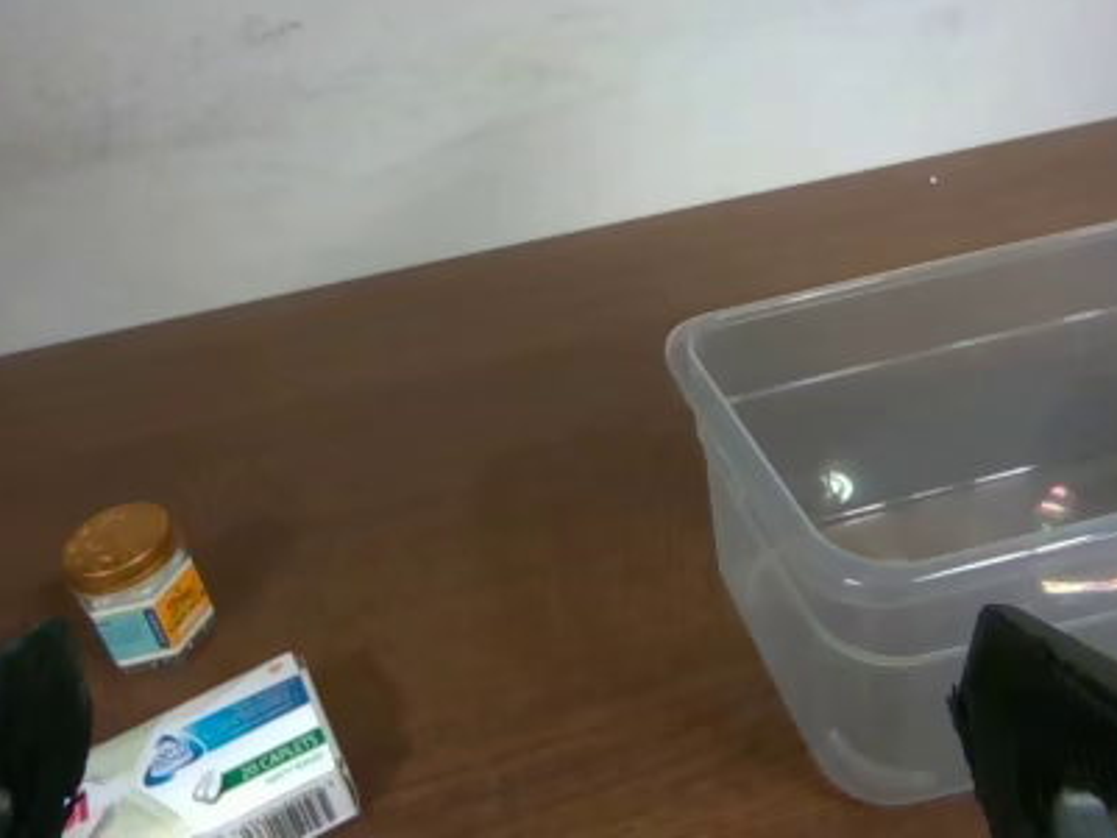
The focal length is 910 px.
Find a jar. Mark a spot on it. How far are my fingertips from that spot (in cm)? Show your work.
Where the fingertips would meet: pixel (524, 659), depth ≈ 9.5 cm
Jar: pixel (129, 569), depth ≈ 31.3 cm
Forward = object depth − fingertip depth = 31.3 − 9.5 = 21.8 cm
Right of the fingertips ≈ -14.0 cm
Down from the fingertips ≈ 4.6 cm
Total distance = √(forward² + right² + down²) = √(21.8² + (-14.0)² + 4.6²) = 26.3 cm
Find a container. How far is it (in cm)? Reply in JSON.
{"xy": [959, 407], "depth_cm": 33.5}
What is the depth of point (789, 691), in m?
0.274
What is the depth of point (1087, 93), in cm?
66.1
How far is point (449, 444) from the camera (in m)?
0.432
